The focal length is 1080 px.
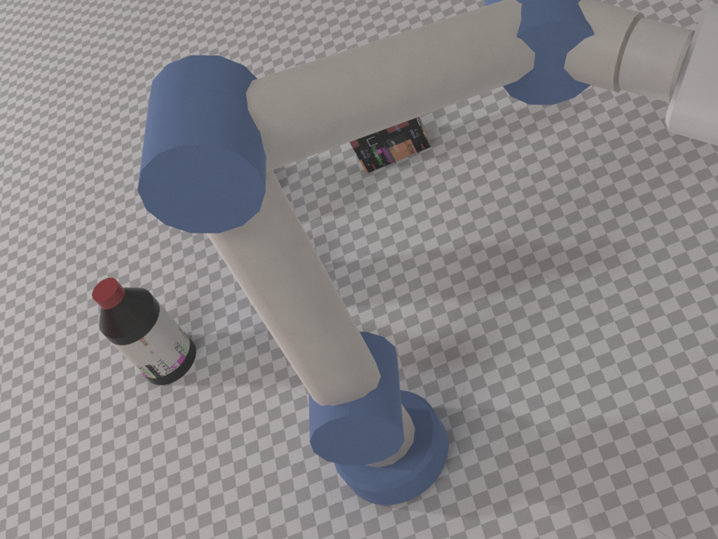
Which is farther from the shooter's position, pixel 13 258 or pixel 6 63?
pixel 6 63

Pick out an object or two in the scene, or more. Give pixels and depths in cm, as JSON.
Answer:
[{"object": "bottle", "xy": [144, 332], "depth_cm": 110.0}]

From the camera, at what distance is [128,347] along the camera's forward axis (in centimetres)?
110.8

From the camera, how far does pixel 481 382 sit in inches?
39.74

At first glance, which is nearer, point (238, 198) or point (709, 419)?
point (238, 198)

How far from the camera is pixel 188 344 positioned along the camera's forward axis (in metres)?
1.161

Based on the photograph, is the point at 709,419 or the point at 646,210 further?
the point at 646,210

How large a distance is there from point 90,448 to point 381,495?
0.362 metres

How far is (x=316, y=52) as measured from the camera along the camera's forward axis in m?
1.425

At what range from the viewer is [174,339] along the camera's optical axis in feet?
3.729

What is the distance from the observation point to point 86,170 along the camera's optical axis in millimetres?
1460

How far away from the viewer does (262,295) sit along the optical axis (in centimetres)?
76.9

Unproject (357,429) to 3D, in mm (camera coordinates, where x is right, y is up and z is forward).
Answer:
(-1, -131, 882)

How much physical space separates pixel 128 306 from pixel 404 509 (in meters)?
0.350

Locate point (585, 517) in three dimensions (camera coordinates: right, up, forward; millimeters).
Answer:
(186, -204, 889)

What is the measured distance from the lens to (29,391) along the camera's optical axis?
1237 millimetres

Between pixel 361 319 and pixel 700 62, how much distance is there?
1.543 feet

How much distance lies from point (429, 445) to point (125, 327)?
34.4 cm
